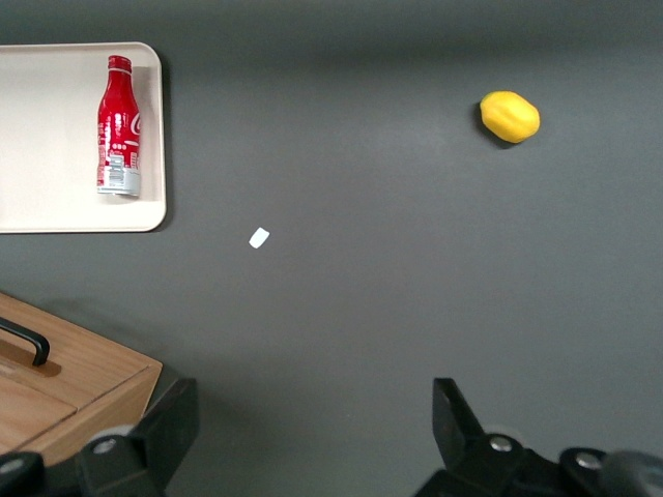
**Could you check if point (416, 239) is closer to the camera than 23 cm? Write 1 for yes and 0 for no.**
0

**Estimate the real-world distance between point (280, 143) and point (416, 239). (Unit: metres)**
0.240 m or so.

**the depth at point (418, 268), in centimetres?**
Approximately 57.4 cm.

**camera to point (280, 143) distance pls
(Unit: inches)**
Somewhere near 22.5 in.

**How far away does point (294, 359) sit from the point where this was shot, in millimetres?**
Depth: 586 mm.

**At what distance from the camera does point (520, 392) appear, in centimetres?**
I'd say 57.8 cm.

